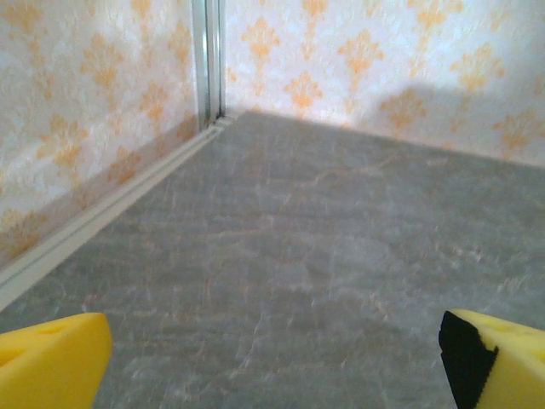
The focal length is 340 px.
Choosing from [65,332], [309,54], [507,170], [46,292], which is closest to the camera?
[65,332]

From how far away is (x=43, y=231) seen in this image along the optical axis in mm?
331

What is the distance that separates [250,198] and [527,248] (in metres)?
0.248

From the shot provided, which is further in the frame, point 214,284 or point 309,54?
point 309,54

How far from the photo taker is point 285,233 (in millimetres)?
284

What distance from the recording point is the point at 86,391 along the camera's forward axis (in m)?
0.085

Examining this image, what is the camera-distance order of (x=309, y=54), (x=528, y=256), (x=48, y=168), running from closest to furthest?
(x=528, y=256) → (x=48, y=168) → (x=309, y=54)

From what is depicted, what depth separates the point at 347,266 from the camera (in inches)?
10.11

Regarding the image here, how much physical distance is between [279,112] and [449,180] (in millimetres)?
264

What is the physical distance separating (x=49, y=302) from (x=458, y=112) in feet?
1.579

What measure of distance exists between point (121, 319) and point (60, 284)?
0.057 m

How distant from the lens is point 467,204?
0.337m

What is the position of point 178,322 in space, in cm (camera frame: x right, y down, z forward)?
(-5.6, 7.3, 20.9)

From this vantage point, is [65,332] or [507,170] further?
[507,170]

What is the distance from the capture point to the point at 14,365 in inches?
2.55

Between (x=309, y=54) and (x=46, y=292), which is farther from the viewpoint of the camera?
(x=309, y=54)

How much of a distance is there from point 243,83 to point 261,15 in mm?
99

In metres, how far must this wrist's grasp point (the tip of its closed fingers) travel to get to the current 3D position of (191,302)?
0.141

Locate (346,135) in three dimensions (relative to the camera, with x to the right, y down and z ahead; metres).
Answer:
(0.107, -0.095, 0.459)

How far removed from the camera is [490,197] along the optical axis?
1.154 ft

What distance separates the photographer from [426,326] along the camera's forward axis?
216mm

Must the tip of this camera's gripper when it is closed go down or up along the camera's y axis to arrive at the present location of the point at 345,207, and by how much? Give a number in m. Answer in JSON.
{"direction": "up", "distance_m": 0.033}

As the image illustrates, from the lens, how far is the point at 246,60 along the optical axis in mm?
502

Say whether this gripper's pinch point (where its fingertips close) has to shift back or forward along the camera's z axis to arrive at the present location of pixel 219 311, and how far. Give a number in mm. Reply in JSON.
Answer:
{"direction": "forward", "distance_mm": 124}

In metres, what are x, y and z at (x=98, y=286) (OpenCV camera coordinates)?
(-0.116, 0.056, 0.227)

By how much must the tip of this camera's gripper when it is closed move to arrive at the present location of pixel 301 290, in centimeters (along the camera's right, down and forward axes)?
(2.2, 2.5, 14.2)

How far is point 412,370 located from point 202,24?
1.563 ft
